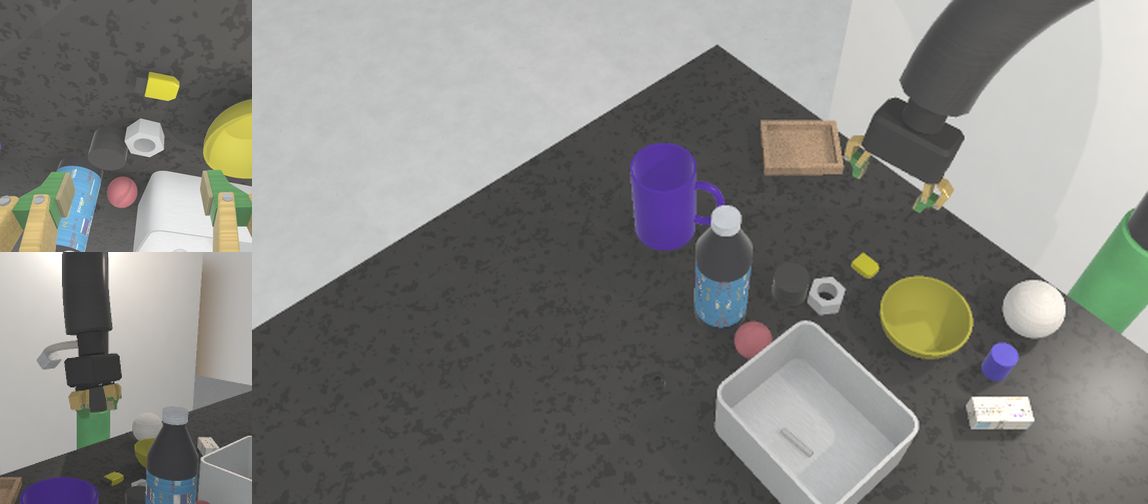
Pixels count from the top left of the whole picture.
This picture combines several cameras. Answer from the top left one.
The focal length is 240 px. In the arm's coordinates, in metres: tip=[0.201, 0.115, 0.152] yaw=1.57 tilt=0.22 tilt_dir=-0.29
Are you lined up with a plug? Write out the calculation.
Plug: at (157, 86)
Going straight down, the gripper lands at: (152, 58)
Offset right in the image: about 0.005 m
Offset up in the image: about -0.021 m
Image right, in the arm's axes = (cos(yaw), sin(yaw)) = (cos(1.57), sin(1.57)) = (0.001, 1.000)
Image up, in the arm's axes = (-sin(yaw), cos(yaw)) = (-1.000, 0.001)
Move = offset right * image right + offset up * image up = 0.005 * (0.001, 1.000) + (-0.021) * (-1.000, 0.001) = (0.021, 0.005) m
New position = tip + move = (0.201, 0.115) + (0.021, 0.005) = (0.222, 0.120) m
Distance to move = sqrt(0.021^2 + 0.005^2) = 0.022 m
Lined up (within 0.02 m)? 0.022 >= 0.02, so no
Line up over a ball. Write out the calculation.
Ball: at (122, 192)
Going straight down, the gripper lands at: (152, 58)
Offset right in the image: about -0.042 m
Offset up in the image: about -0.183 m
Image right, in the arm's axes = (cos(yaw), sin(yaw)) = (cos(1.57), sin(1.57)) = (0.001, 1.000)
Image up, in the arm's axes = (-sin(yaw), cos(yaw)) = (-1.000, 0.001)
Move = offset right * image right + offset up * image up = -0.042 * (0.001, 1.000) + (-0.183) * (-1.000, 0.001) = (0.183, -0.042) m
New position = tip + move = (0.201, 0.115) + (0.183, -0.042) = (0.384, 0.073) m
Distance to move = sqrt(0.183^2 + (-0.042)^2) = 0.188 m
Lined up before the move (within 0.02 m)? 0.188 >= 0.02, so no
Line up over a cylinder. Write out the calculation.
Cylinder: at (108, 149)
Going straight down, the gripper lands at: (152, 58)
Offset right in the image: about -0.045 m
Offset up in the image: about -0.089 m
Image right, in the arm's axes = (cos(yaw), sin(yaw)) = (cos(1.57), sin(1.57)) = (0.001, 1.000)
Image up, in the arm's axes = (-sin(yaw), cos(yaw)) = (-1.000, 0.001)
Move = offset right * image right + offset up * image up = -0.045 * (0.001, 1.000) + (-0.089) * (-1.000, 0.001) = (0.089, -0.045) m
New position = tip + move = (0.201, 0.115) + (0.089, -0.045) = (0.290, 0.070) m
Distance to move = sqrt(0.089^2 + (-0.045)^2) = 0.100 m
Lined up before the move (within 0.02 m)? 0.100 >= 0.02, so no
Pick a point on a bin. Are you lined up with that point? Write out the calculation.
Bin: at (179, 215)
Going straight down, the gripper lands at: (152, 58)
Offset right in the image: about 0.034 m
Offset up in the image: about -0.181 m
Image right, in the arm's axes = (cos(yaw), sin(yaw)) = (cos(1.57), sin(1.57)) = (0.001, 1.000)
Image up, in the arm's axes = (-sin(yaw), cos(yaw)) = (-1.000, 0.001)
Move = offset right * image right + offset up * image up = 0.034 * (0.001, 1.000) + (-0.181) * (-1.000, 0.001) = (0.181, 0.034) m
New position = tip + move = (0.201, 0.115) + (0.181, 0.034) = (0.382, 0.149) m
Distance to move = sqrt(0.181^2 + 0.034^2) = 0.184 m
Lined up (within 0.02 m)? 0.184 >= 0.02, so no
